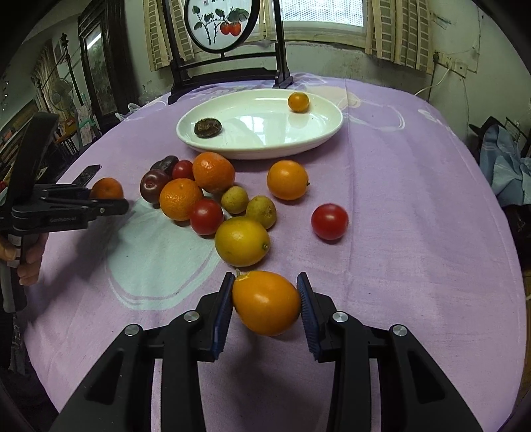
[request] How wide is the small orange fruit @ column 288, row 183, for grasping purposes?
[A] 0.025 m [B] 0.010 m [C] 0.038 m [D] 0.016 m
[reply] C
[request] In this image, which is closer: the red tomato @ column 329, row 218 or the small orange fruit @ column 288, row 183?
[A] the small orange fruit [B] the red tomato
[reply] B
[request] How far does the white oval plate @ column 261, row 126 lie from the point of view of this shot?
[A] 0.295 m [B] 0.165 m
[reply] A
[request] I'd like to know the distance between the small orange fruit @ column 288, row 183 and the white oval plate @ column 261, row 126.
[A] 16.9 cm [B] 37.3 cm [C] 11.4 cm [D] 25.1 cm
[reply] A
